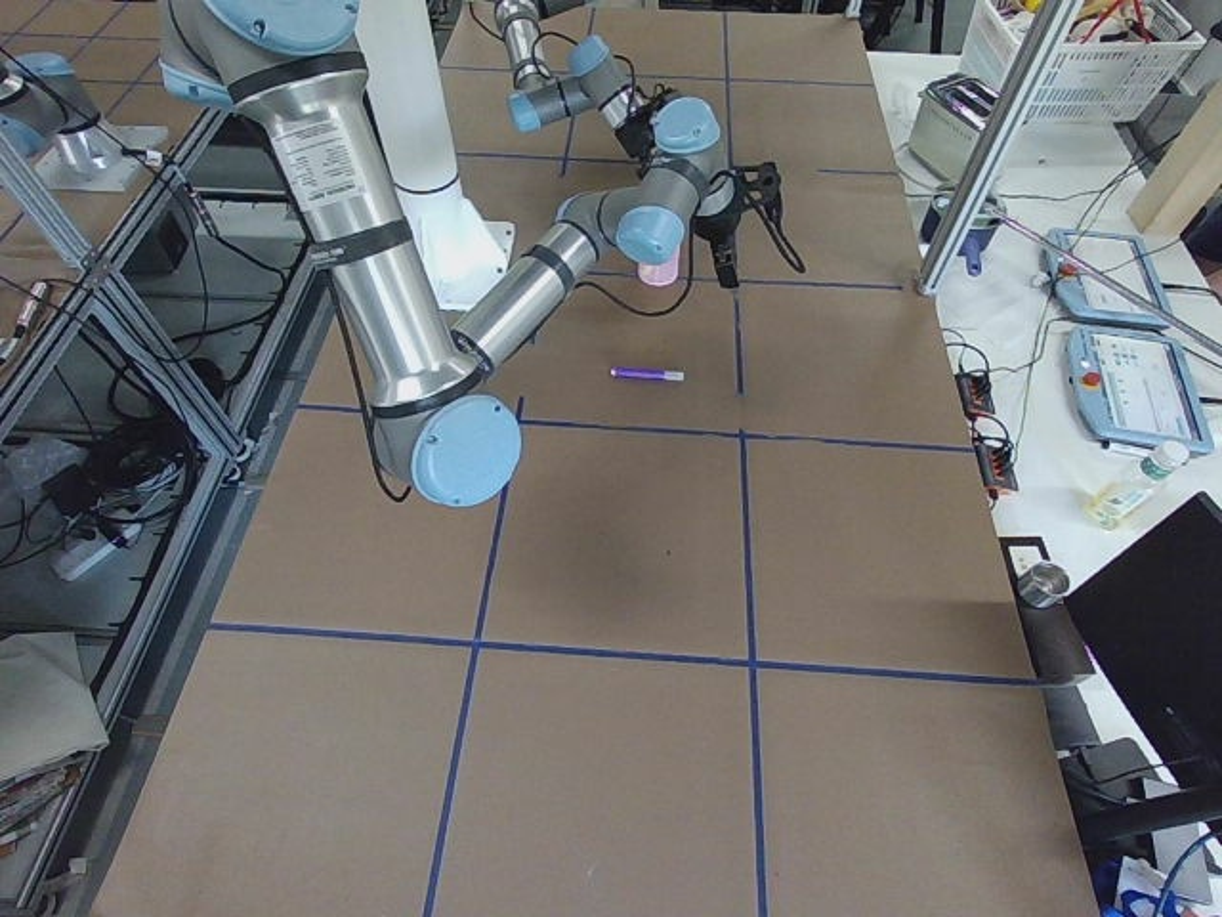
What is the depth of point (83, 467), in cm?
202.3
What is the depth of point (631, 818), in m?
0.895
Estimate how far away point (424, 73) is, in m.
1.118
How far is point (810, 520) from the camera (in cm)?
114.4
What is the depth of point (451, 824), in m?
0.892
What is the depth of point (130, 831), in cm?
88.5
